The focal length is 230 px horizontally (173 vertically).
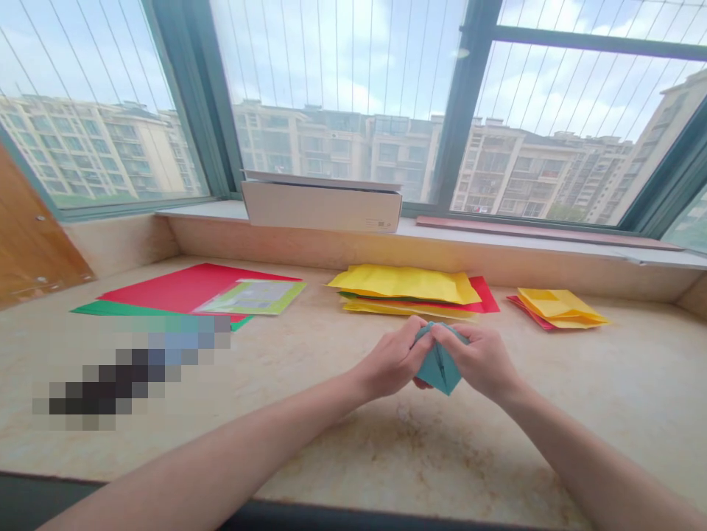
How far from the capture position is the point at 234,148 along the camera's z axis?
843 mm

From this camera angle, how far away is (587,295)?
53.6cm

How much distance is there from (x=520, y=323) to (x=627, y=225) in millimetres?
807

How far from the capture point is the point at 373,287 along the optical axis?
1.659 ft

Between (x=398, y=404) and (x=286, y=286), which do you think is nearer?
(x=398, y=404)

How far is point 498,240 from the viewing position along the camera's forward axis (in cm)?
57.5

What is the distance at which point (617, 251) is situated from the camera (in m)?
0.49

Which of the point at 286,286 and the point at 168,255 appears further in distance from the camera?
the point at 168,255

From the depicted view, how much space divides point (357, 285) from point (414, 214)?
449 mm

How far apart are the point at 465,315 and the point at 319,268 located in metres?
0.45

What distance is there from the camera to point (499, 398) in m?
0.22

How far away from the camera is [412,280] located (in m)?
0.54

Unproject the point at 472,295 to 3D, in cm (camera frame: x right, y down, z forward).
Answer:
(25.3, 8.7, 45.7)

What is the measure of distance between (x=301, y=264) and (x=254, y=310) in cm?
26.6

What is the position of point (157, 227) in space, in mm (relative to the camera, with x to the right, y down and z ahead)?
(-496, -132, 740)

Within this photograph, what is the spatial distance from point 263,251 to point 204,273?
15.1 cm

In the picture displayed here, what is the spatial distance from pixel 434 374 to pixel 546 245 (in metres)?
0.56

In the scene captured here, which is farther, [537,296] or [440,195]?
[440,195]

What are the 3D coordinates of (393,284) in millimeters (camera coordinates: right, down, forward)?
(91, 57, 516)

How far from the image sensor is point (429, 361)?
0.913 feet

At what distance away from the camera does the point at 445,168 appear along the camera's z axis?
2.309ft
